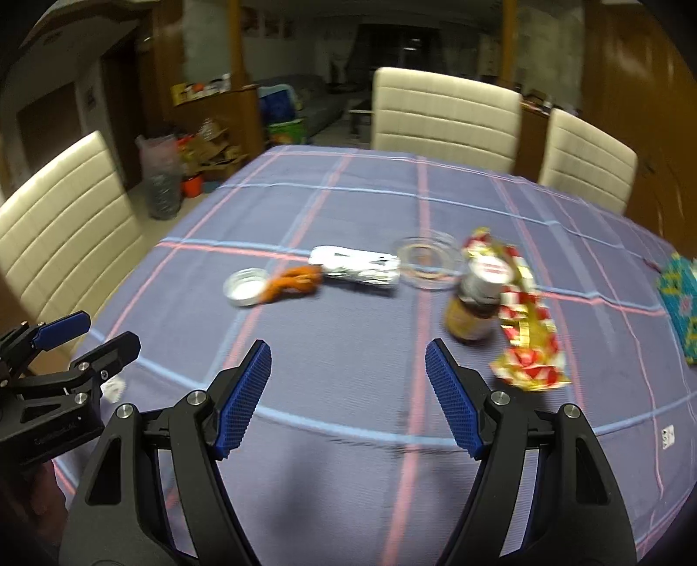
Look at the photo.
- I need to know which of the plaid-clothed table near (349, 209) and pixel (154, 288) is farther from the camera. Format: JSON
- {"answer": "plaid-clothed table near (349, 209)"}
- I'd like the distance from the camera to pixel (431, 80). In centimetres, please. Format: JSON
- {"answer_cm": 52.4}
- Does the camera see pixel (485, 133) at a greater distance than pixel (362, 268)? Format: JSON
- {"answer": true}
